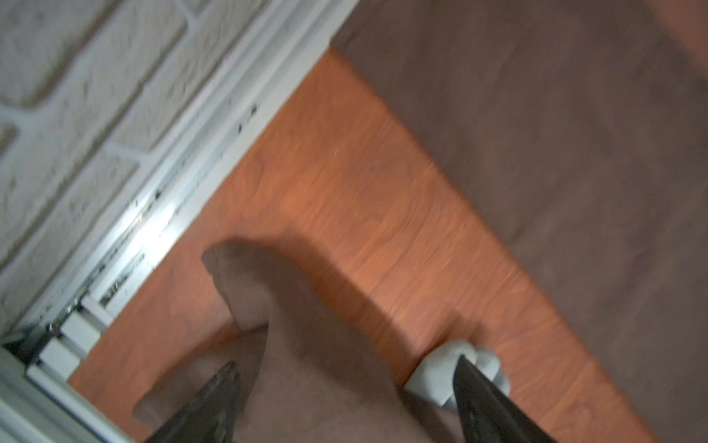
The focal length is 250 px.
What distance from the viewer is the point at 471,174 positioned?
214 millimetres

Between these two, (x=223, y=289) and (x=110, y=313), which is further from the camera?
(x=110, y=313)

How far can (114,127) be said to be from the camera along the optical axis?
188 millimetres

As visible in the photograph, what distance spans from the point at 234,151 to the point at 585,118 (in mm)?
312

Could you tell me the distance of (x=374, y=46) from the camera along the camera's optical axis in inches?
8.35

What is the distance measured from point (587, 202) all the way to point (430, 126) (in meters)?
0.15

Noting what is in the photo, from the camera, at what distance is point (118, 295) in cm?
22.6

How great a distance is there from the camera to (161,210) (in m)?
0.23

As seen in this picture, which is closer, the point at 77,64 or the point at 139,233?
the point at 77,64

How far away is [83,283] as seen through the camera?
23.6 cm

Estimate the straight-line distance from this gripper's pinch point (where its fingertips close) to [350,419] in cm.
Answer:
7.1

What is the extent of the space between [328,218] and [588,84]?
25.1cm

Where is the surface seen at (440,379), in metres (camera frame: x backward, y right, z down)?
(-0.196, 0.073, 0.112)

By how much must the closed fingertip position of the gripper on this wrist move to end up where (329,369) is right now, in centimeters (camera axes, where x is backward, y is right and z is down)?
(-5.4, -1.2, 2.9)

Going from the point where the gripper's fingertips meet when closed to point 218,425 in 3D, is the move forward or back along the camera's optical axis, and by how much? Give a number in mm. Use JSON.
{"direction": "back", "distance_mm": 17}

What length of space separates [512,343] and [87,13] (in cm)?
35.9

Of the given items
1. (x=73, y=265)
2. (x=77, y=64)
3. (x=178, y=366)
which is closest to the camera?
(x=77, y=64)

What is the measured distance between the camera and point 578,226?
0.709 feet

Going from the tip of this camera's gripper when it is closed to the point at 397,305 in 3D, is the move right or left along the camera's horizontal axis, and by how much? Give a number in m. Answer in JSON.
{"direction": "right", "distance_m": 0.042}

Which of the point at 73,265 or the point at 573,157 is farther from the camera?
the point at 73,265

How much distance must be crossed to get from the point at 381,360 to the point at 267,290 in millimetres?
104

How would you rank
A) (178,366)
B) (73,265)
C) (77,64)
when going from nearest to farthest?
(77,64), (178,366), (73,265)

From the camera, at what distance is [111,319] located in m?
0.23

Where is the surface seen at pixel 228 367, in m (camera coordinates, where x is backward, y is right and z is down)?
(-0.089, -0.043, 0.046)

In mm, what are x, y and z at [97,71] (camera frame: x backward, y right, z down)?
(-156, -158, -93)

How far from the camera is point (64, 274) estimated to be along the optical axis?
238 mm

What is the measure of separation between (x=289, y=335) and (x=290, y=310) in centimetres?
1.7
